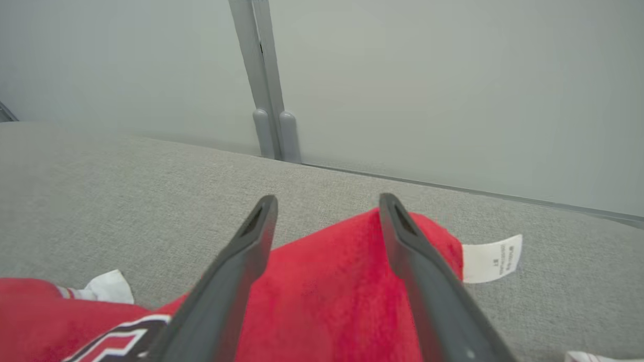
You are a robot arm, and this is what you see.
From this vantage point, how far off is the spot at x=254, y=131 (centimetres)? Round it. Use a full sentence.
The camera is separated from the spot at x=254, y=131 by 68 centimetres.

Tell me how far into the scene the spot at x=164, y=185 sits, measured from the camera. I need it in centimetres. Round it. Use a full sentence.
The photo places the spot at x=164, y=185 at a depth of 29 centimetres.

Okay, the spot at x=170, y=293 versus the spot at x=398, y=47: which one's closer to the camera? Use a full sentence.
Of the spot at x=170, y=293 and the spot at x=398, y=47, the camera is closer to the spot at x=170, y=293.

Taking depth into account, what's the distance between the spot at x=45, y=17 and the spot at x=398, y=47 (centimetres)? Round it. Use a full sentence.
The actual distance between the spot at x=45, y=17 and the spot at x=398, y=47 is close to 82 centimetres.

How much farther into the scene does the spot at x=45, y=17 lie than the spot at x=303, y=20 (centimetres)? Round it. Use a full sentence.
The difference in camera distance, the spot at x=45, y=17 minus the spot at x=303, y=20, is 11 centimetres.

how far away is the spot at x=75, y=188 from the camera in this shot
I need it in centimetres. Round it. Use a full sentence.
Seen from the camera, the spot at x=75, y=188 lies at a depth of 28 centimetres.

